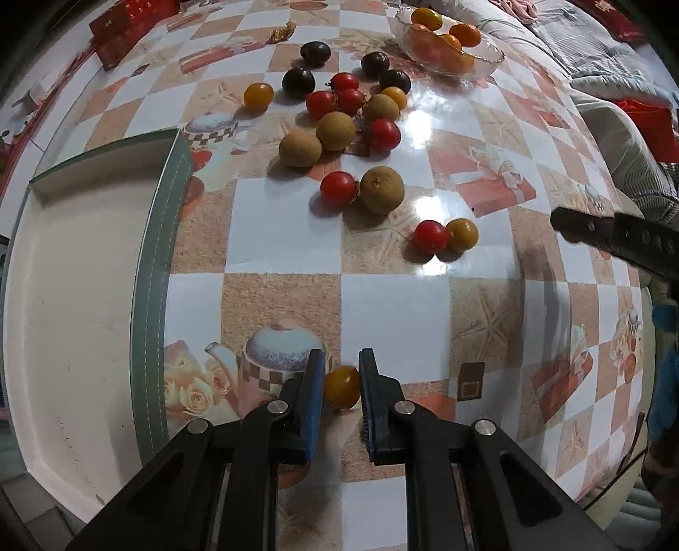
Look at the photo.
depth reading for the loose fruit at (339,126): 12 cm.
the small yellow tomato at (341,386) camera distance: 11 cm.
the checked tabletop at (394,305) depth value: 13 cm.
point (138,205) camera depth: 12 cm.
camera range to point (462,229): 13 cm.
